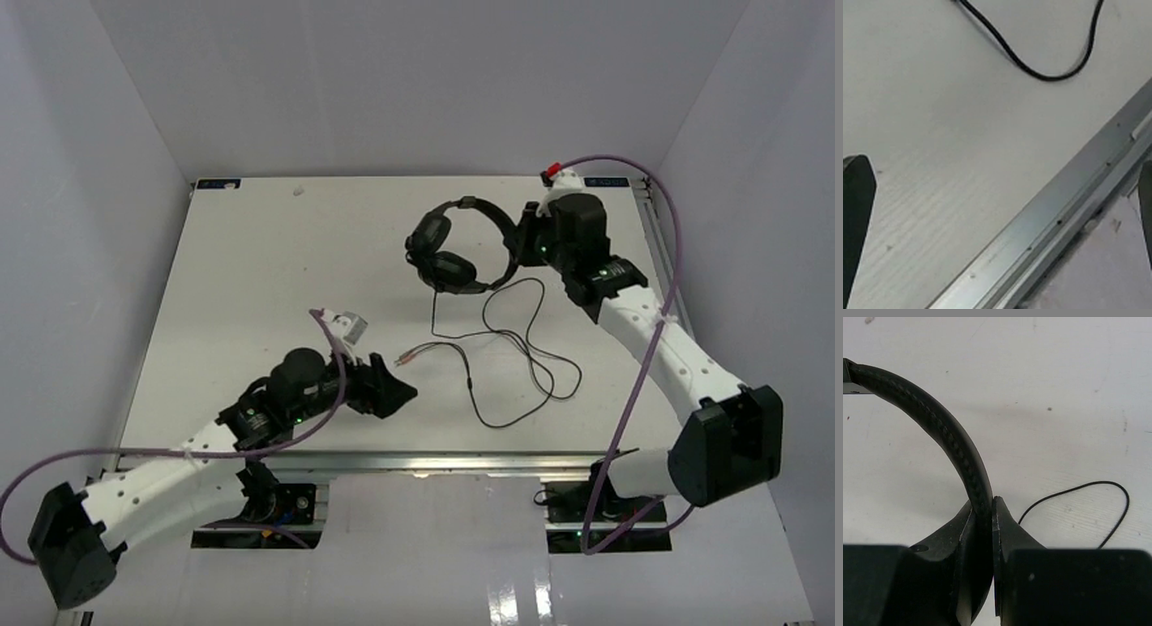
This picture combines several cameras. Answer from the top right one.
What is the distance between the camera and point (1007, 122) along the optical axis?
32.3cm

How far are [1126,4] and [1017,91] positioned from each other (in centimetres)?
13.0

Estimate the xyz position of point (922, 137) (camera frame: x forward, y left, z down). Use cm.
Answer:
(29.2, 4.0, -1.0)

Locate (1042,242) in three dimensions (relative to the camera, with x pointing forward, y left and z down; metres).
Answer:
(0.325, -0.027, 0.051)

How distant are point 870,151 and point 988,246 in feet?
0.276

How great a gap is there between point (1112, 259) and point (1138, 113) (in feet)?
0.353

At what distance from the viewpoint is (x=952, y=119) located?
0.303 metres

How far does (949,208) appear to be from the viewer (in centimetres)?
29.5

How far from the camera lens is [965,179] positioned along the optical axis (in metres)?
0.303

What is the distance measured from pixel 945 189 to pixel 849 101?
6.9 centimetres

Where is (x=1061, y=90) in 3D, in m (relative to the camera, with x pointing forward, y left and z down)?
(0.350, -0.042, -0.042)

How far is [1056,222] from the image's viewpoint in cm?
33.3

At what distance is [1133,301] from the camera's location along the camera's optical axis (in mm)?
353

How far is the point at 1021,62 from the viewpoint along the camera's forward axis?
0.332 meters

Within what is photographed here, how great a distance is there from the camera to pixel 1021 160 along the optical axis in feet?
1.067

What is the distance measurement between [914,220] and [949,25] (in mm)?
113

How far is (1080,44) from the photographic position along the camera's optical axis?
1.197 ft

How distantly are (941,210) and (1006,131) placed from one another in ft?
0.205
